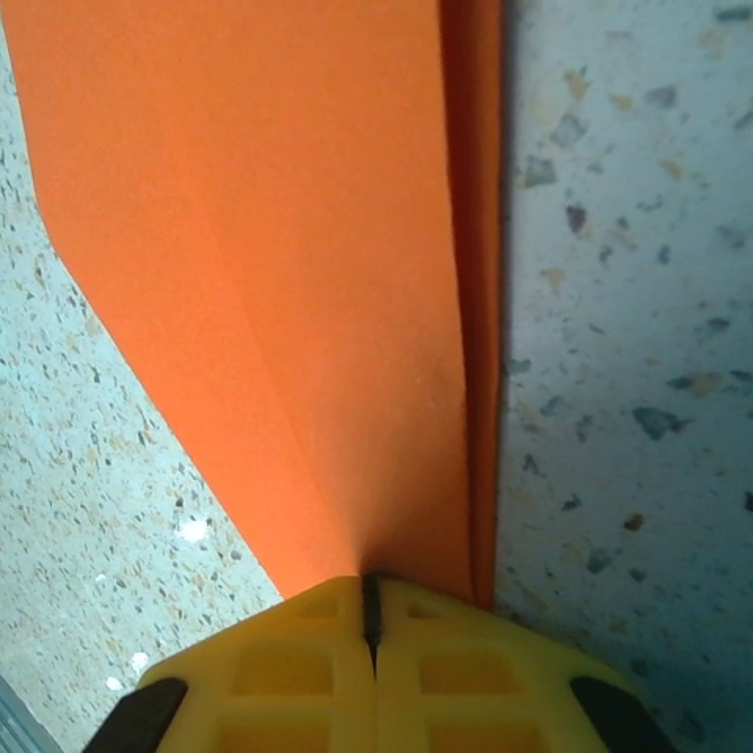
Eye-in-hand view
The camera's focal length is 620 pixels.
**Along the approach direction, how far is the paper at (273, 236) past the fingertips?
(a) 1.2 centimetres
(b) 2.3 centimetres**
a

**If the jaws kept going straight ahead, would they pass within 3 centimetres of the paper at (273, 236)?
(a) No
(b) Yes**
a

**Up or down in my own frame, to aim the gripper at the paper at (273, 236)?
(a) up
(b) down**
a

